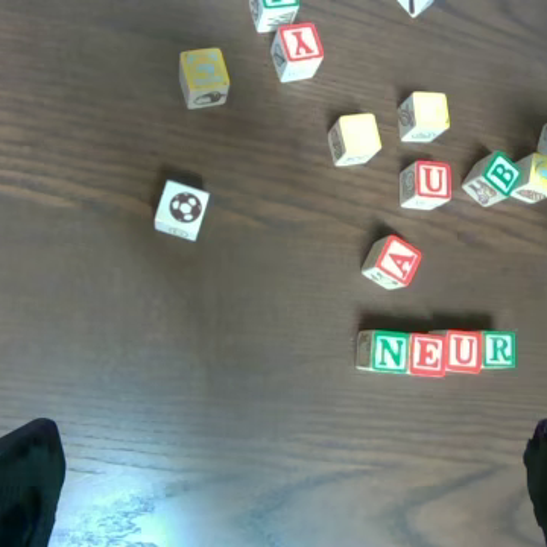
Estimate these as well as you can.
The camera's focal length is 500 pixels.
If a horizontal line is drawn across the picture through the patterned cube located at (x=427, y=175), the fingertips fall below it.
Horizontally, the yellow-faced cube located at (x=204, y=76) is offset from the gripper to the left.
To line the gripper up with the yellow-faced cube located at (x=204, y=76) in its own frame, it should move 6.2 centimetres to the left and 4.4 centimetres up.
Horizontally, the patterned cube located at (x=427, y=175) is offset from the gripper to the right.
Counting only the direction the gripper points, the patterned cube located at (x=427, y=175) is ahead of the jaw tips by 31.2 centimetres.
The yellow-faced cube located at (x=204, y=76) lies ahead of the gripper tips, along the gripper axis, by 30.9 centimetres.
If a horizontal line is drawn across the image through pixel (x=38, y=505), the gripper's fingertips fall above it.
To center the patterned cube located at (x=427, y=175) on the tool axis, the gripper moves 10.7 centimetres to the right and 2.9 centimetres down.
